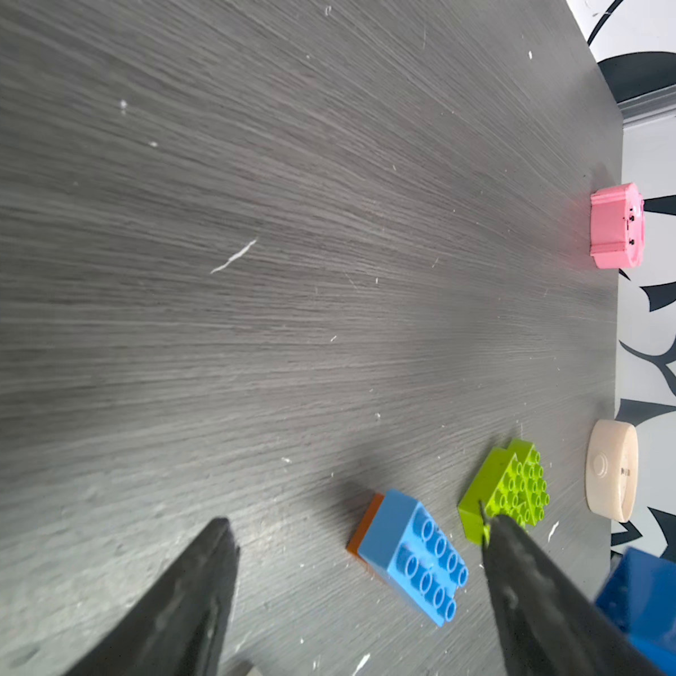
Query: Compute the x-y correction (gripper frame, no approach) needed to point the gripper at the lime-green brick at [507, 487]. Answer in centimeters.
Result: right by 11.4, then down by 13.9
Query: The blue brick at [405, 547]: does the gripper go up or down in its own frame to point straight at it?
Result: down
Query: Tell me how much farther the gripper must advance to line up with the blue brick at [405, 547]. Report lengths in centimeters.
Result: 4.4
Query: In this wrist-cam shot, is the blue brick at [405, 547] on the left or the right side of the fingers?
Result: right
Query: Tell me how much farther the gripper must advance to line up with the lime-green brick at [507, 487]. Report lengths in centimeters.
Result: 13.7
